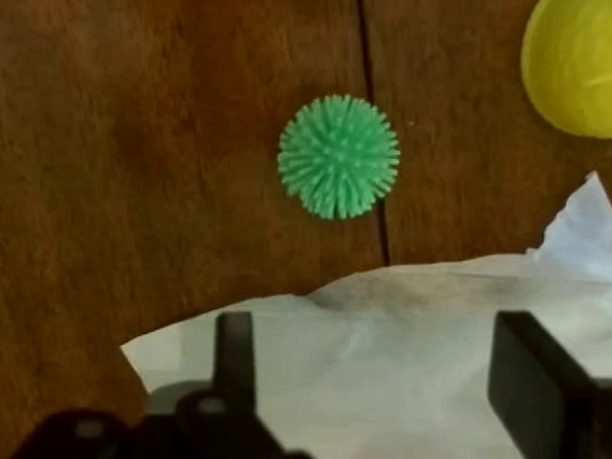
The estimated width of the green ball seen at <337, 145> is 4 cm.
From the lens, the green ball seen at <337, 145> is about 27 cm away.
